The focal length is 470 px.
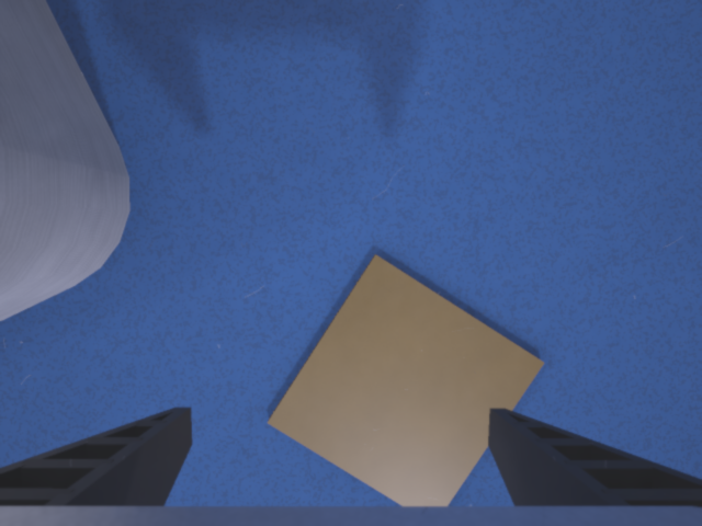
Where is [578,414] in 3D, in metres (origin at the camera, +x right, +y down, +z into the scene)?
(0.118, 0.079, 0.246)

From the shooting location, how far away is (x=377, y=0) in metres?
0.230

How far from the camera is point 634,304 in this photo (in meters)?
0.242

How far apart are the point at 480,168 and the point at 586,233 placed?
6.3 cm

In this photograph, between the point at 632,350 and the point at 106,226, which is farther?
the point at 632,350

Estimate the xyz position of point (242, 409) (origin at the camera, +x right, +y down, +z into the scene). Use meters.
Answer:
(-0.056, 0.075, 0.244)

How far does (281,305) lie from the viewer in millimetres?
241

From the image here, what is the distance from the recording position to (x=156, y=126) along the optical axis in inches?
9.20

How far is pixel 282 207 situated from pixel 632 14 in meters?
0.196

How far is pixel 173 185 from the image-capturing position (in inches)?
9.29

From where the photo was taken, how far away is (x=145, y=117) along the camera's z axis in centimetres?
23.3

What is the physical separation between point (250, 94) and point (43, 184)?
4.08 inches

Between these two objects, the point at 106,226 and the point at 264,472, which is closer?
the point at 106,226

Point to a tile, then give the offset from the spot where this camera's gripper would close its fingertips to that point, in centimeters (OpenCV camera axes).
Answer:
(404, 388), offset (2.9, 1.9, 10.9)

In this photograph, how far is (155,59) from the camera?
0.759 feet

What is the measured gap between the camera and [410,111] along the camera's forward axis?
0.234 m

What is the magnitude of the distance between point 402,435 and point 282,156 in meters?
0.153
